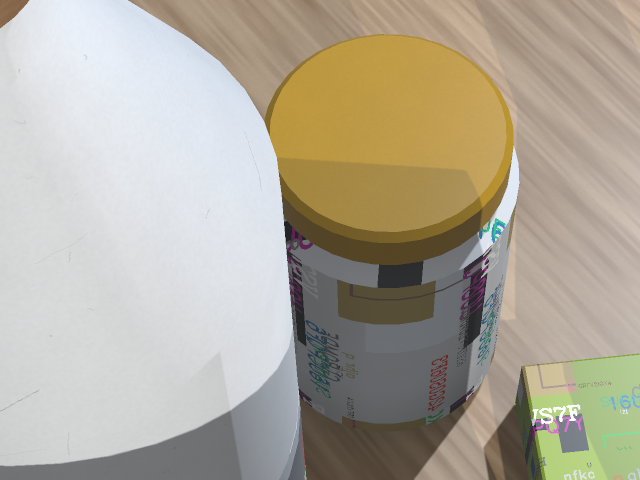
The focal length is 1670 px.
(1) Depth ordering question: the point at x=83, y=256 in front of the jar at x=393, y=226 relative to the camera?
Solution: yes
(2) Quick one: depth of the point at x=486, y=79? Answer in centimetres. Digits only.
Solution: 43.3
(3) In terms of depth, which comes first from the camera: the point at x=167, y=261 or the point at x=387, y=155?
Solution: point at x=167, y=261
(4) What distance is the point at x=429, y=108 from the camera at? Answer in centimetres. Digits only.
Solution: 42.9
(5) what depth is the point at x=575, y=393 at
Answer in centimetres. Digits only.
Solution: 48.5
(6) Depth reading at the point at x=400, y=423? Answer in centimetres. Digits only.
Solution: 49.9
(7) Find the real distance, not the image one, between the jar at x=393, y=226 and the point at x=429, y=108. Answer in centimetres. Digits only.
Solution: 3.7
